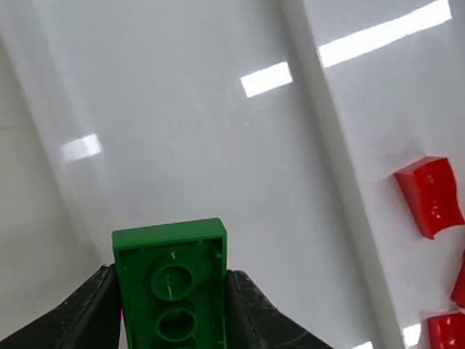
### In the camera image, is it false that the red lego near 428,182 isn't on the green brick near 169,265's right?
yes

### If a robot told to pick up whichever of the green brick near 169,265 or the red lego near 428,182 is on the right grabbed the wrong one, which did it grab?
the green brick

### If you cropped rows off the bottom of the photo one at a time, which of the red lego near 428,182 or the green brick near 169,265 would disappear first?
the green brick

### If fog creeps into the image from the top edge, which of the red lego near 428,182 or the green brick near 169,265 is swallowed first?
the red lego

